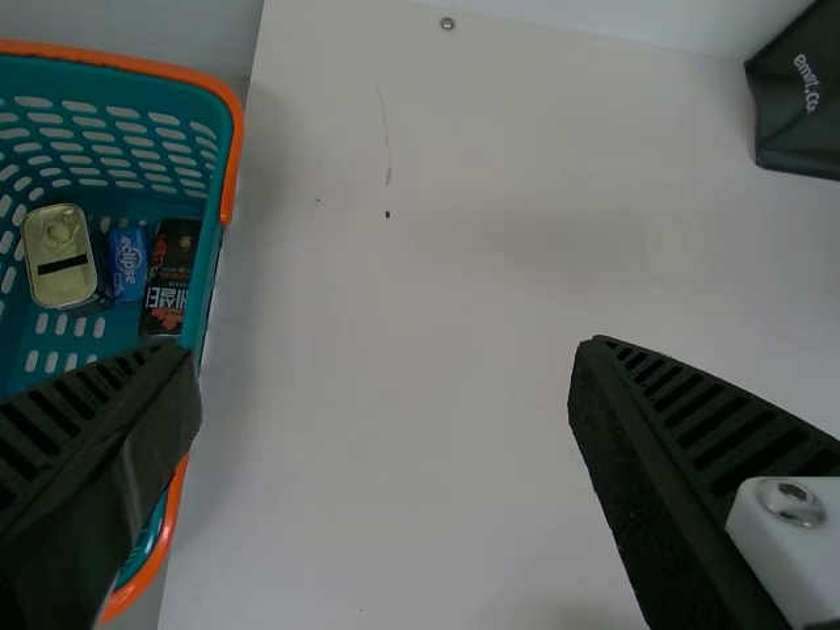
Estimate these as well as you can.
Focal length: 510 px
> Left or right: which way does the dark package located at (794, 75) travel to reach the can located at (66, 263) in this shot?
left
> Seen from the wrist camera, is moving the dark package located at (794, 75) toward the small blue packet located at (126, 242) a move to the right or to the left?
left
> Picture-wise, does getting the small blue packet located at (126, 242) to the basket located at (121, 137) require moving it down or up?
up
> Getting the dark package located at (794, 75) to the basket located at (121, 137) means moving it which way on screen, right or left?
left
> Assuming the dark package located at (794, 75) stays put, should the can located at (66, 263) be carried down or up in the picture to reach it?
up
